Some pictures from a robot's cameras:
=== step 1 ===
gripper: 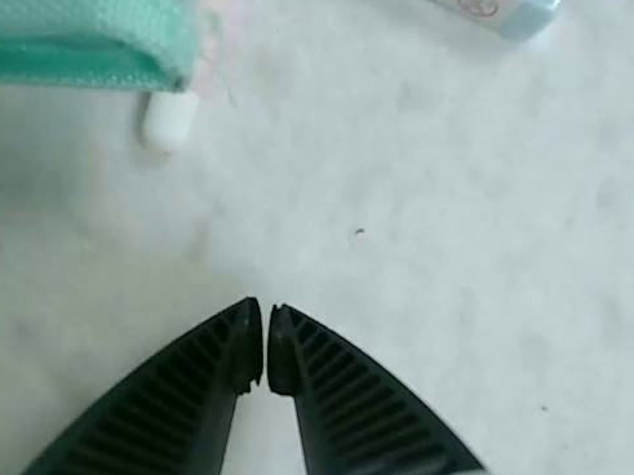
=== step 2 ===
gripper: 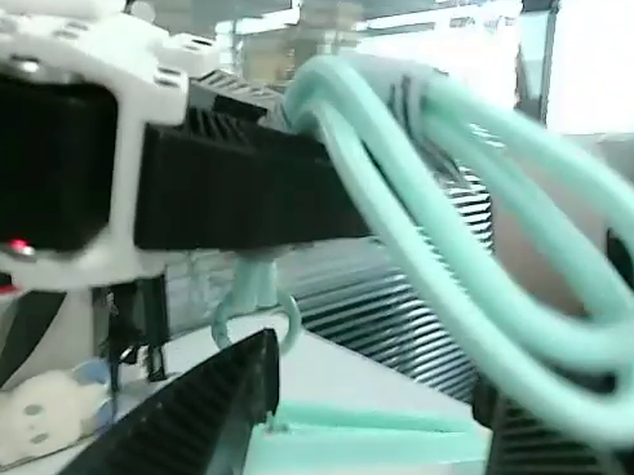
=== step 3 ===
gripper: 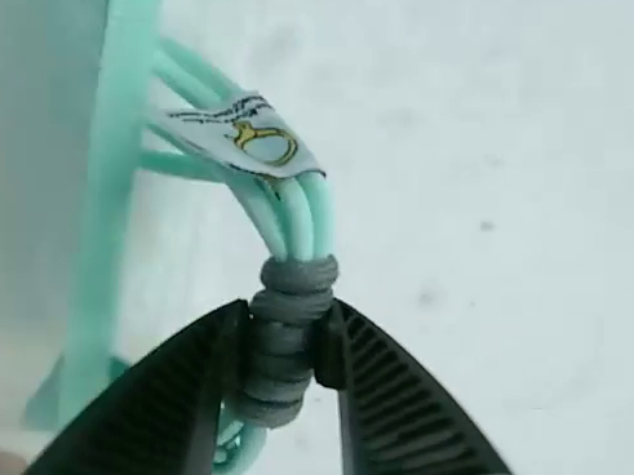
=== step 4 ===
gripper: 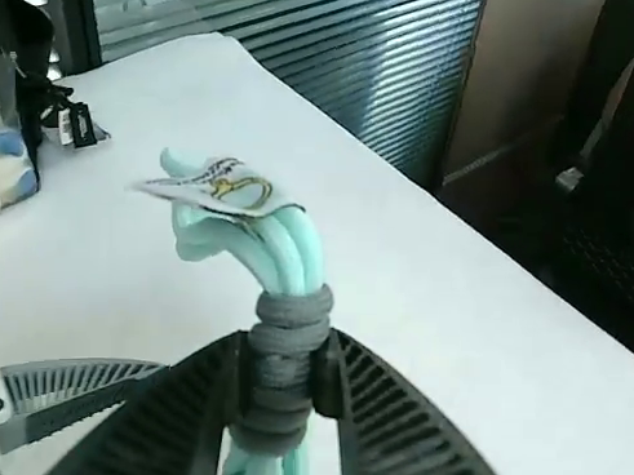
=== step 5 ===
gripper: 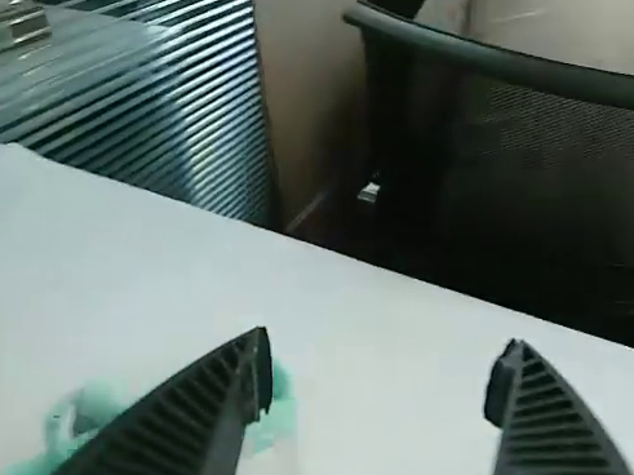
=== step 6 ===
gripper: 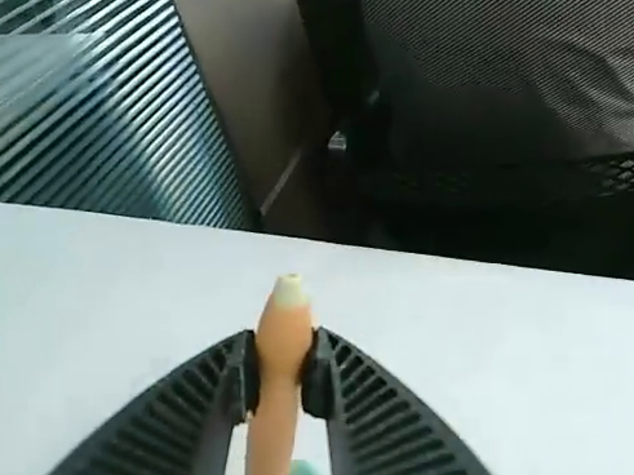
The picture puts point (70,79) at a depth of 0.904 metres.
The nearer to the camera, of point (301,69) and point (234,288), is point (234,288).
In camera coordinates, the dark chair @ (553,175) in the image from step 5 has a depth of 0.652 metres.
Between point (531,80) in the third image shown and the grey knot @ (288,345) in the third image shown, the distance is 0.128 metres.
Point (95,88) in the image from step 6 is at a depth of 0.950 metres.
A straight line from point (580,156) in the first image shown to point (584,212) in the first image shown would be 0.018 metres long.
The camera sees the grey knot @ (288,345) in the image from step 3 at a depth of 0.130 metres.
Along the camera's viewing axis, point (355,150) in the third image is 0.182 metres out.
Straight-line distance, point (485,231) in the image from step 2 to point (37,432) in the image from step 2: 0.913 metres.
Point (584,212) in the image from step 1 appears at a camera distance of 0.180 metres.
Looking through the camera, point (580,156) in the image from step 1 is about 0.183 metres away.
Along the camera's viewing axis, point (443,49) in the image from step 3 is 0.185 metres out.
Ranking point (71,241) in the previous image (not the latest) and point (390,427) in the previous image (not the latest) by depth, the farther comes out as point (71,241) in the previous image (not the latest).
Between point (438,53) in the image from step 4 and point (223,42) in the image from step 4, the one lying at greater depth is point (438,53) in the image from step 4.
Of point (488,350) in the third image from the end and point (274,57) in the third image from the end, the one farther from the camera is point (274,57) in the third image from the end.
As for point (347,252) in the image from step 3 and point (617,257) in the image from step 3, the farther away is point (617,257) in the image from step 3.
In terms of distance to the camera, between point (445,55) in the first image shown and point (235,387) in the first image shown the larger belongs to point (445,55) in the first image shown.
